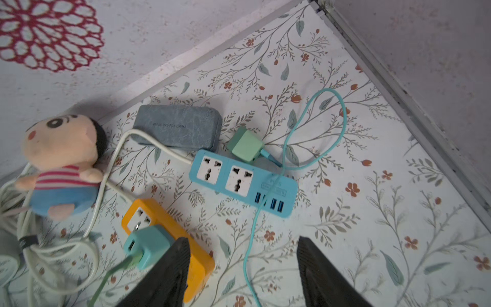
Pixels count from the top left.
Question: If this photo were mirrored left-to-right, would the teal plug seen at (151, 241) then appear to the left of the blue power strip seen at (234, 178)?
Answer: No

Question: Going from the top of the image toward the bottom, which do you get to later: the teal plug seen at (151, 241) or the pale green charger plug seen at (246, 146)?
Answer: The teal plug

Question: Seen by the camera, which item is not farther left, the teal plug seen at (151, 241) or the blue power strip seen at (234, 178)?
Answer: The blue power strip

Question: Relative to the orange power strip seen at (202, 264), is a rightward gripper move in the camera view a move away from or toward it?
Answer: Away from

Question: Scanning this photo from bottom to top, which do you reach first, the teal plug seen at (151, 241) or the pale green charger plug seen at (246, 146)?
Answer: The teal plug

